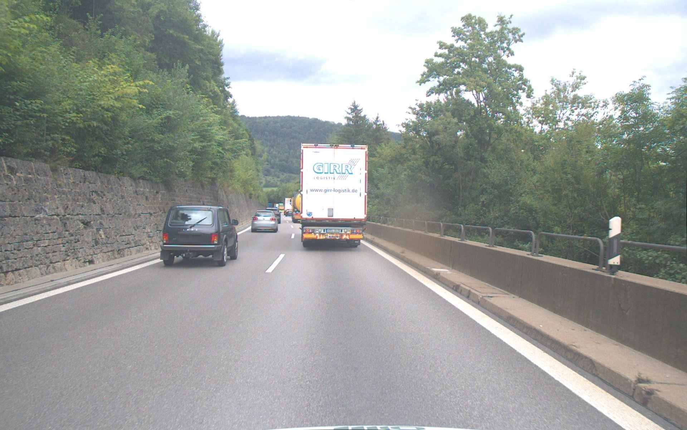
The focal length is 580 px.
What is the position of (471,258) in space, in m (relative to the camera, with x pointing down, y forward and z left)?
(1.02, 13.32, -2.82)

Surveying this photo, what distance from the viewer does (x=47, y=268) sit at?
12.4m

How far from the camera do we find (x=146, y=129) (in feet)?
68.8

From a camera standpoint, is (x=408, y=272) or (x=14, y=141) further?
(x=408, y=272)

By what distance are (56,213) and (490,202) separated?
20.6 metres

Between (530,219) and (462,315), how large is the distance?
21357 millimetres

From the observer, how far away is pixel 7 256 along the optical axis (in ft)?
35.9

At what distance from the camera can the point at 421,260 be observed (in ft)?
56.0

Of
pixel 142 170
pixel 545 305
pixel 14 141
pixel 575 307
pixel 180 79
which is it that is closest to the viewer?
pixel 575 307

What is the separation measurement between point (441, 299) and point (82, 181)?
10.4m

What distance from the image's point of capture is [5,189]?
37.5 feet

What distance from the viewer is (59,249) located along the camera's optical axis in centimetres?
1317

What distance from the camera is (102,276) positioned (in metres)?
13.4

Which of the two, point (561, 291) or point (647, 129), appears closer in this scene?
point (561, 291)

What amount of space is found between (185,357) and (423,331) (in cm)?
310

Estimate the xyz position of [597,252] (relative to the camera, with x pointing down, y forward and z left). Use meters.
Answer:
(1.40, 20.89, -8.97)

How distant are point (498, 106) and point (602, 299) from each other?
22.9 meters

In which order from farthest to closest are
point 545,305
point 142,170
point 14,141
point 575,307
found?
point 142,170, point 14,141, point 545,305, point 575,307

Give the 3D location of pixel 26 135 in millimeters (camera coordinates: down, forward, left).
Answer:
(-1584, 12609, 7037)

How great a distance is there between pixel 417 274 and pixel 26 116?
31.5 feet

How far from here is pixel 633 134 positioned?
15288 millimetres

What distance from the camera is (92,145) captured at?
1650 cm
